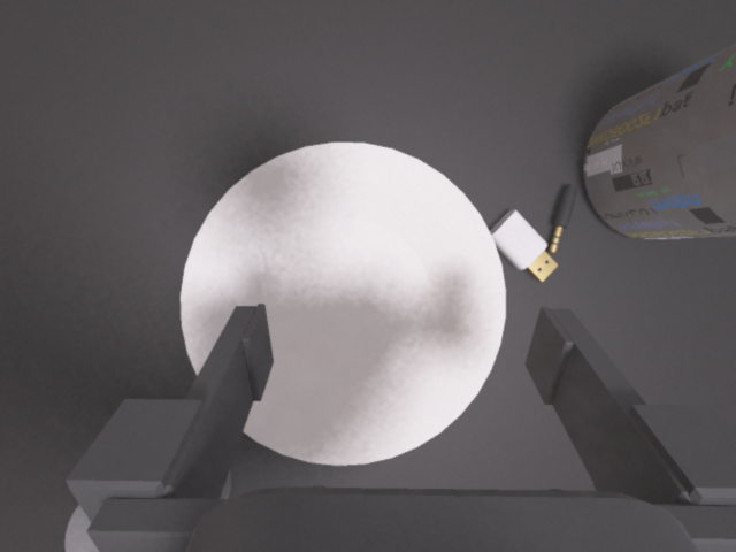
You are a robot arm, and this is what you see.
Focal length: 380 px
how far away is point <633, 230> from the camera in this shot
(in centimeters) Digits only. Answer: 18.7
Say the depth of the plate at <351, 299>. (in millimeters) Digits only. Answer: 185
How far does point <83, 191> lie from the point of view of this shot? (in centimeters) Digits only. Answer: 17.3
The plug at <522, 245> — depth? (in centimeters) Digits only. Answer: 18.7
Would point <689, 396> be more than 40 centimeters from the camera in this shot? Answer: no
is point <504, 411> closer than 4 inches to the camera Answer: no
